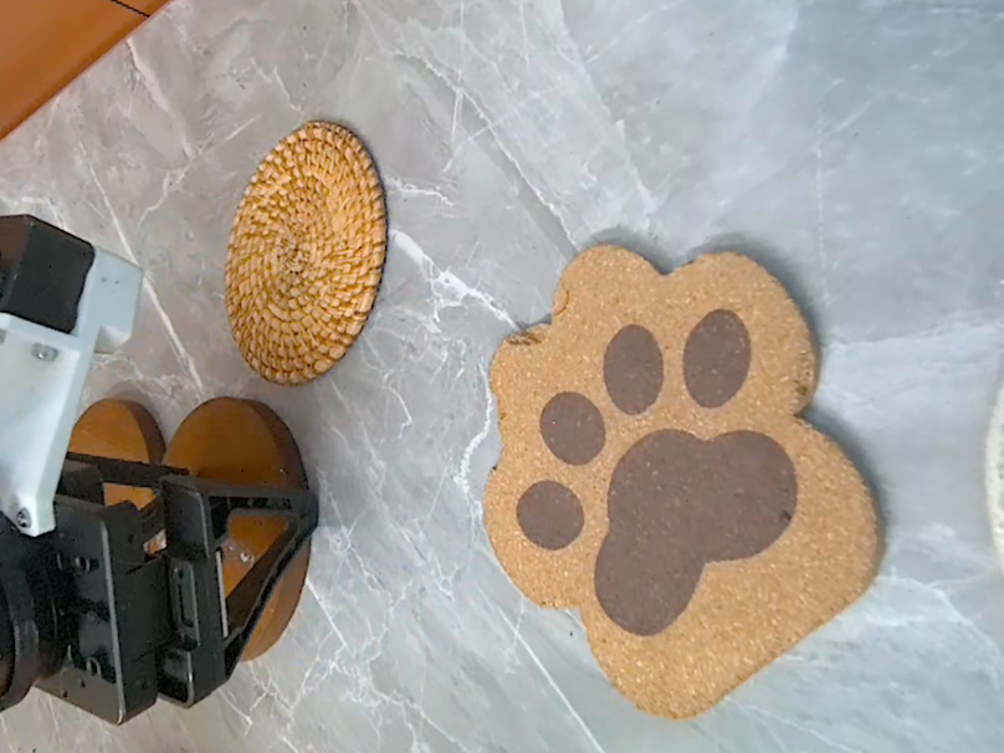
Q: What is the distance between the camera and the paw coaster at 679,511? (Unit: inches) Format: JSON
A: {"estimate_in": 9.1}
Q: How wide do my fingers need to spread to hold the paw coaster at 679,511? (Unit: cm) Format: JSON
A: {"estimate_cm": 11.2}
